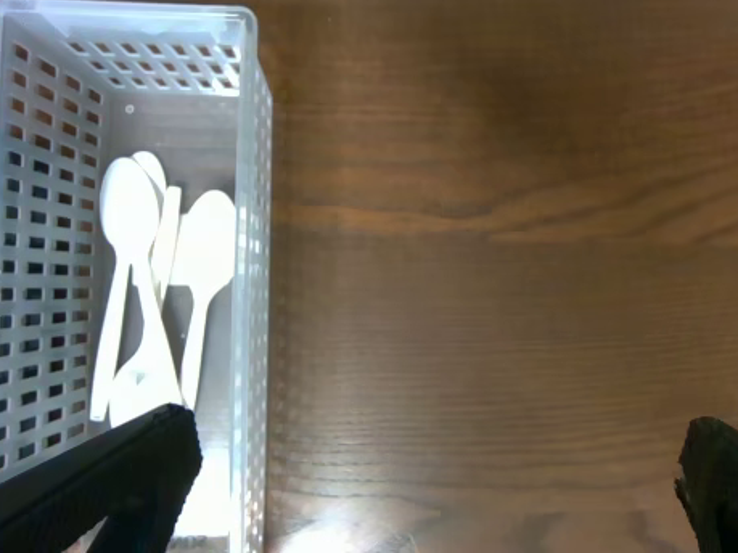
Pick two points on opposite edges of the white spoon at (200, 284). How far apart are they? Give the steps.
Actual size ≈ 12.8 cm
Edges: (182, 392), (217, 191)
Apparent size = √((217 - 182)² + (392 - 191)²) = 204 px
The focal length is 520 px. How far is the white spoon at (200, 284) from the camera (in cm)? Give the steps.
Depth = focal length · actual size / apparent size = 520 · 12.8 / 204 = 32.6 cm
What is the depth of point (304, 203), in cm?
34.3
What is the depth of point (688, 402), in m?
0.36
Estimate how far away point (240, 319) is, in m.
0.25
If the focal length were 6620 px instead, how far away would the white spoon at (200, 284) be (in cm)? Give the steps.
Depth = focal length · actual size / apparent size = 6620 · 12.8 / 204 = 415.4 cm
